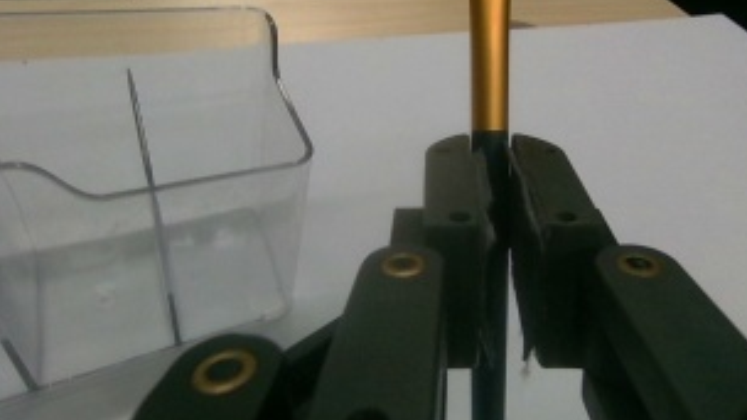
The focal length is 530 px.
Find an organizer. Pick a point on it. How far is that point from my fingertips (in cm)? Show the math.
Where the fingertips would meet: at (486, 182), depth: about 11.4 cm
Organizer: at (116, 151), depth: about 18.2 cm
Ahead = object depth - fingertip depth = 18.2 - 11.4 = 6.8 cm
Right of the fingertips: about -12.1 cm
Down from the fingertips: about -0.6 cm
Straight-line distance = sqrt(ahead^2 + right^2 + down^2) = sqrt(6.8^2 + (-12.1)^2 + (-0.6)^2) = 13.9 cm
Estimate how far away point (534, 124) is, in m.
0.342
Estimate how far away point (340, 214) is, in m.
0.250
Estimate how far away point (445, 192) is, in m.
0.082
